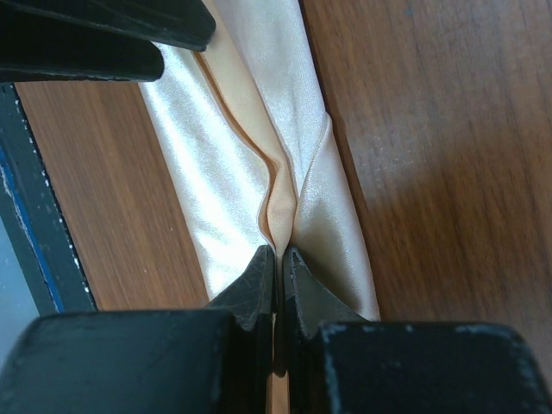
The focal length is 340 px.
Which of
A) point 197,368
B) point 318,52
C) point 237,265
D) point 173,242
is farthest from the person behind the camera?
point 173,242

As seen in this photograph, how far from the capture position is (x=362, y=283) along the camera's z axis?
136mm

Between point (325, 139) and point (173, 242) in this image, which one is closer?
point (325, 139)

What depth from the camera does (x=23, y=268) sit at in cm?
33.4

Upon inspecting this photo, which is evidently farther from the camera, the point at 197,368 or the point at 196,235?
the point at 196,235

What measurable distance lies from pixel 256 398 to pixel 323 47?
0.12 meters

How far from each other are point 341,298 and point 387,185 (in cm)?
5.0

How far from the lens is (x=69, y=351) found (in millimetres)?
32

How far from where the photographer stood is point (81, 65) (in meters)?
0.11

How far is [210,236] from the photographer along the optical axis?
0.17 meters

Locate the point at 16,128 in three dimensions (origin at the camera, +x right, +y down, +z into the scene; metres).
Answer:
(-0.213, -0.067, 0.269)

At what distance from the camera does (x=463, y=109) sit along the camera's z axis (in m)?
0.11

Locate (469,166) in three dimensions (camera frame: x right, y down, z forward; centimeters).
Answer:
(6.1, -1.5, 10.9)

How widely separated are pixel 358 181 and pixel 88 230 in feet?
0.72

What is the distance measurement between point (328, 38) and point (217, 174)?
0.07 metres

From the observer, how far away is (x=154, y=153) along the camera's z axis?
0.625 feet

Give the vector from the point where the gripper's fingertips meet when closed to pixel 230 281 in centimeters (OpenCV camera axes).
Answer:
(-2.5, 1.7, 2.3)

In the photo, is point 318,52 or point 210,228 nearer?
point 318,52

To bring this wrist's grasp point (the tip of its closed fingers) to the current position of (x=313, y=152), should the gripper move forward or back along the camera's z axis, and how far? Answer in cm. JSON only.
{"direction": "back", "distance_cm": 2.0}

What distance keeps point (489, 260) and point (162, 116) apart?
15.1 cm

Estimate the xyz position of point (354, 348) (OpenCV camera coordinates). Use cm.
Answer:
(0.7, 1.3, 3.2)

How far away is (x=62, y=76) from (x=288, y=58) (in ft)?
0.25

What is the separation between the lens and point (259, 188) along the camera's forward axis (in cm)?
14.5

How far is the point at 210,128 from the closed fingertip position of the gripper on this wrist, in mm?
63

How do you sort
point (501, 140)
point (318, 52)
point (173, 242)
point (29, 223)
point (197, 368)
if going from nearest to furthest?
point (197, 368) < point (501, 140) < point (318, 52) < point (173, 242) < point (29, 223)

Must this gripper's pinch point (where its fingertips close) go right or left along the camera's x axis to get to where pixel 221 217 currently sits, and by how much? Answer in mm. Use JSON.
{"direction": "left", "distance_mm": 28}

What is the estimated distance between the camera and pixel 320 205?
0.436ft
